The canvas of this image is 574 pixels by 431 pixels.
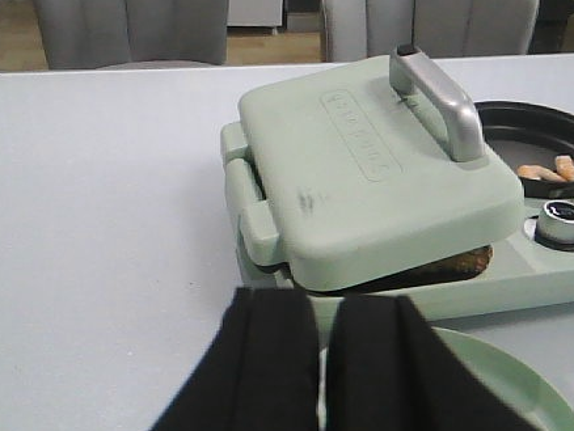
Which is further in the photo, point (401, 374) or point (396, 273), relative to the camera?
point (396, 273)

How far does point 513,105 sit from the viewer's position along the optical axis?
0.646 m

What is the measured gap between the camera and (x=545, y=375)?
1.463 ft

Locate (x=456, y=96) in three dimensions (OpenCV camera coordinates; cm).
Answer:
(11.9, -8.4, 44.1)

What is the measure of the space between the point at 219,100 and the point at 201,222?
277mm

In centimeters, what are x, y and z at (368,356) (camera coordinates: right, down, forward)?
(1.2, 2.1, 9.6)

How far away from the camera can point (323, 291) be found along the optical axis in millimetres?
425

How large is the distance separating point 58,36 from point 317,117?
1204 millimetres

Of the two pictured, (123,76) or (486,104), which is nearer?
(486,104)

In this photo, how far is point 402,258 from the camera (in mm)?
412

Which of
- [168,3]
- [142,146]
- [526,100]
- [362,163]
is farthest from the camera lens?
[168,3]

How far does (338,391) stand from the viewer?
3.53 inches

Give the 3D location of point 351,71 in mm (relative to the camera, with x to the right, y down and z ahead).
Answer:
(59, -131, 576)

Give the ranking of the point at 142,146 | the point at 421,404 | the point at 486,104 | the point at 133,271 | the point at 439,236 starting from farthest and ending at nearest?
1. the point at 142,146
2. the point at 486,104
3. the point at 133,271
4. the point at 439,236
5. the point at 421,404

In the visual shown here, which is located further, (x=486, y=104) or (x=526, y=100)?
(x=526, y=100)

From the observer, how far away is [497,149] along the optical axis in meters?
0.609

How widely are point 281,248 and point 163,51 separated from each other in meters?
1.417

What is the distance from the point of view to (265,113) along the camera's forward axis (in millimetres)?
544

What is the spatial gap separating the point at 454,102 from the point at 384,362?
36.8cm

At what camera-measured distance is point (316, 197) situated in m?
0.441

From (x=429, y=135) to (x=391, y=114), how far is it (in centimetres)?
4.5

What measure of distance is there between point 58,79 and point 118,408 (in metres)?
0.567

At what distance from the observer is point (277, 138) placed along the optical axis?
0.509 m
